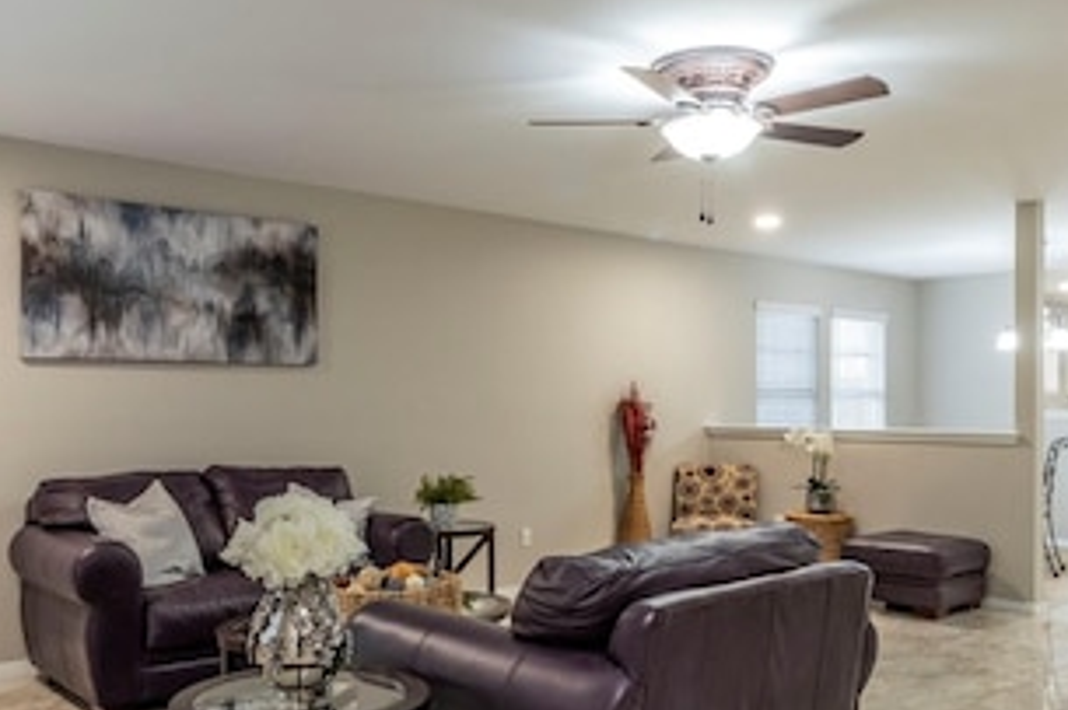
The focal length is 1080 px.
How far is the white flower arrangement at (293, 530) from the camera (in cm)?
235.9
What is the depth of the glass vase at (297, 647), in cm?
241.0
